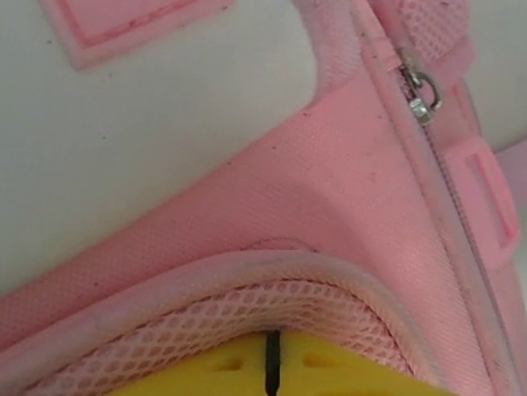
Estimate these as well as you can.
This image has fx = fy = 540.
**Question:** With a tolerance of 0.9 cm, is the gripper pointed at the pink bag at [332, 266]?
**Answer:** No

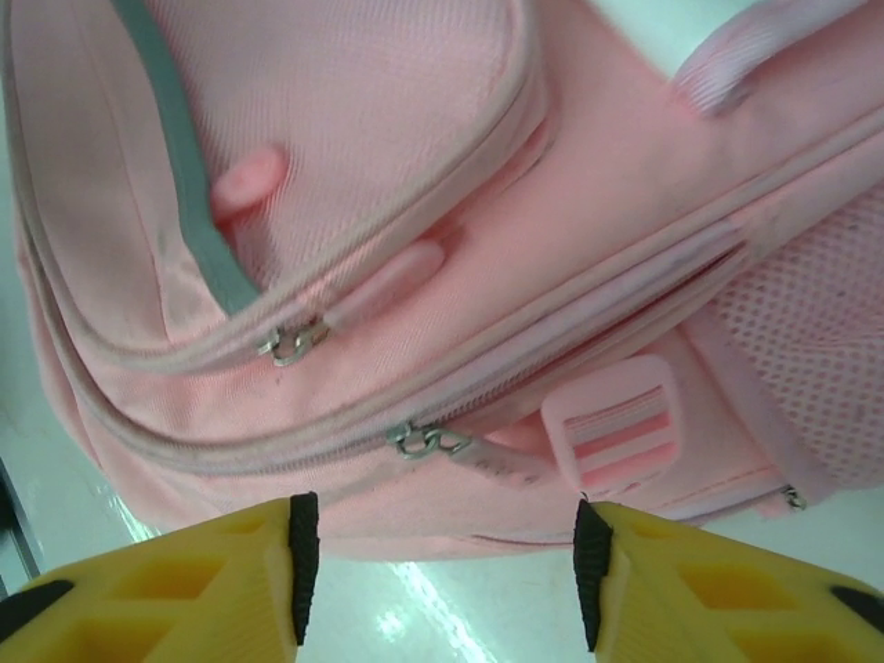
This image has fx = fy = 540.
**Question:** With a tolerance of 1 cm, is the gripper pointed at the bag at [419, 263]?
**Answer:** No

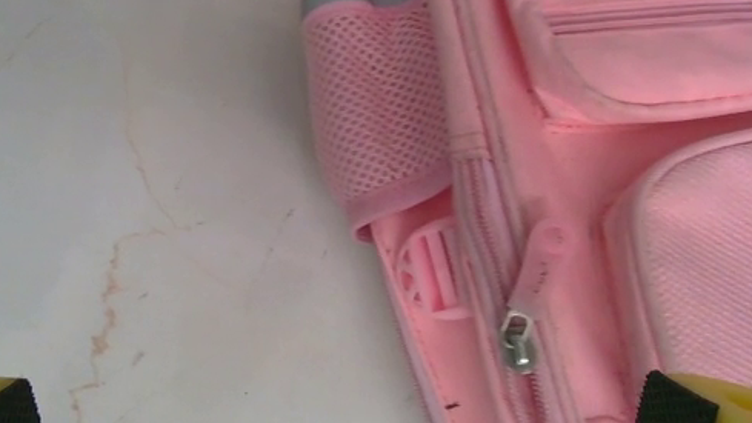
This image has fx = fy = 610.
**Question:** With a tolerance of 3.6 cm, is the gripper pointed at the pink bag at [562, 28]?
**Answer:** No

